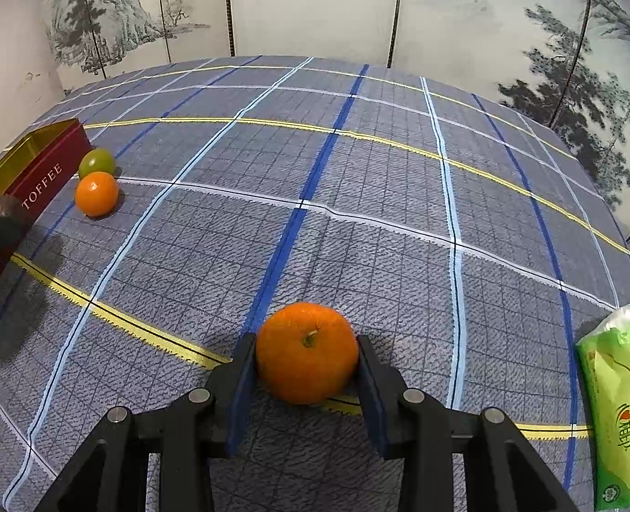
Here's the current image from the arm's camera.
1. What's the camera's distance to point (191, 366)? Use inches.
4.5 in
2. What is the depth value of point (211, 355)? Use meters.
0.119 m
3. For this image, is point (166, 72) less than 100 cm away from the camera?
yes
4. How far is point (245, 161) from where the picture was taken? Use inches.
8.3 in
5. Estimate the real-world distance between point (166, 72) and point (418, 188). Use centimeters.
55.6 cm
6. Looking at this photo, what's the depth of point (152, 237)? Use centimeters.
16.1 cm
